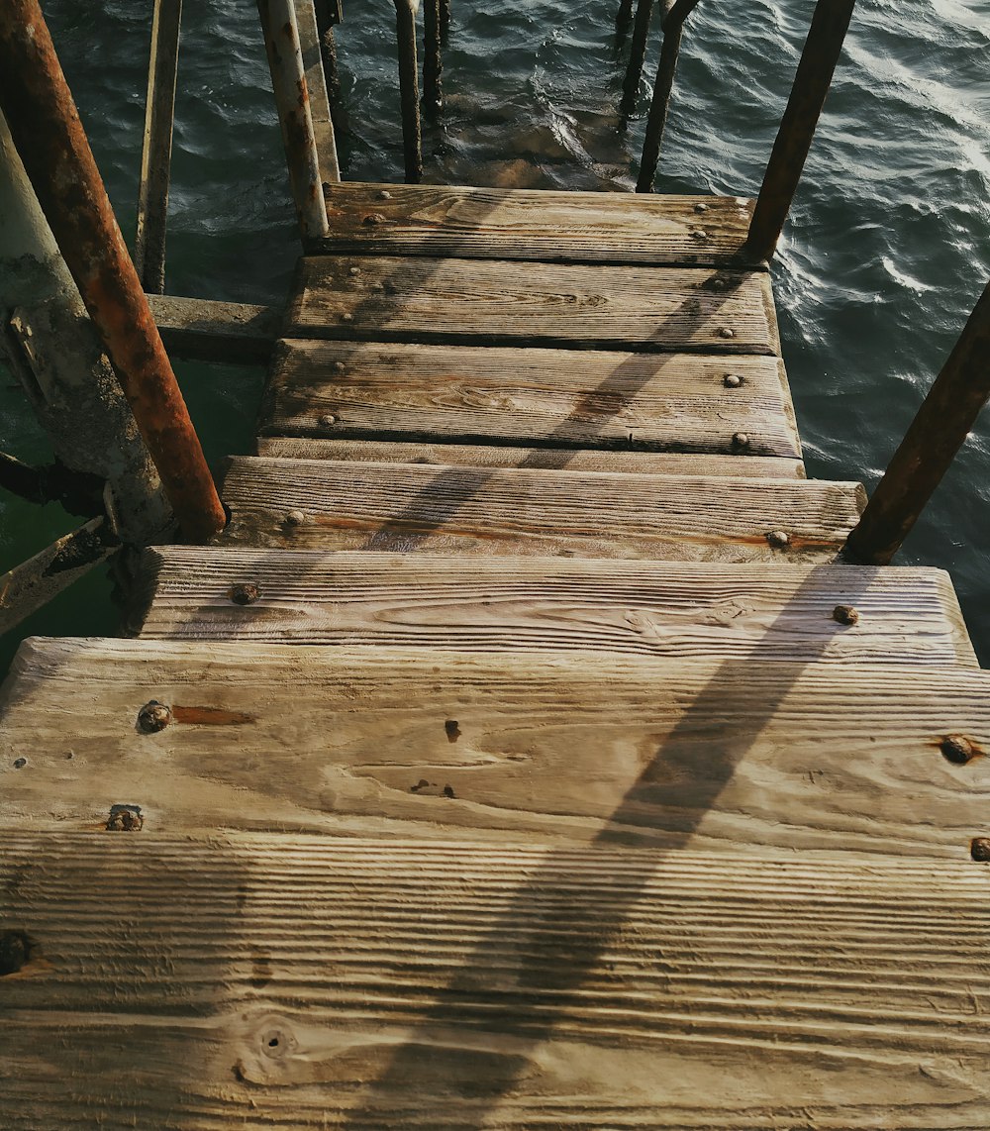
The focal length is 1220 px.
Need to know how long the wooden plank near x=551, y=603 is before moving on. Approx. 79.0cm.
